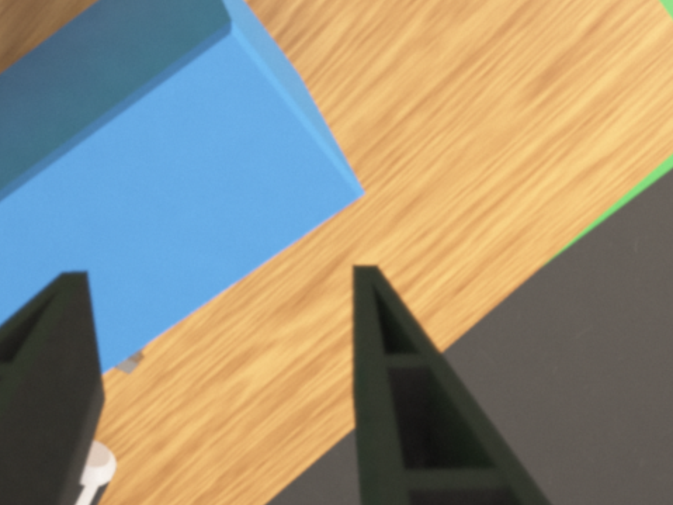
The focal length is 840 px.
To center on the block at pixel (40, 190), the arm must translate left.
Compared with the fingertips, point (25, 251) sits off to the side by 4.6 cm left.
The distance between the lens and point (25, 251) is 16.4 cm.
